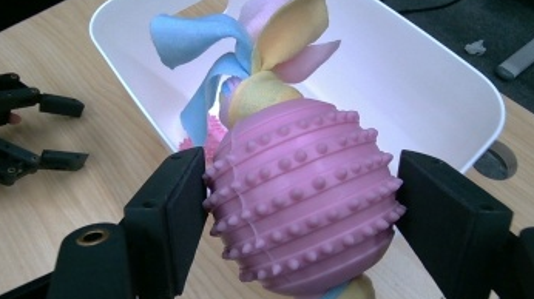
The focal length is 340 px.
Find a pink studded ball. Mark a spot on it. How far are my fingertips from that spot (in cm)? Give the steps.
Where the fingertips would meet: pixel (300, 181), depth ≈ 11.2 cm
Pink studded ball: pixel (303, 204), depth ≈ 7.9 cm
Ahead = object depth − fingertip depth = 7.9 − 11.2 = -3.3 cm
Right of the fingertips ≈ -0.2 cm
Down from the fingertips ≈ 0.4 cm
Total distance = √(ahead² + right² + down²) = √((-3.3)² + (-0.2)² + 0.4²) = 3.3 cm
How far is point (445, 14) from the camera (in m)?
1.400
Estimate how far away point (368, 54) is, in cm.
28.2
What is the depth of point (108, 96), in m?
0.396
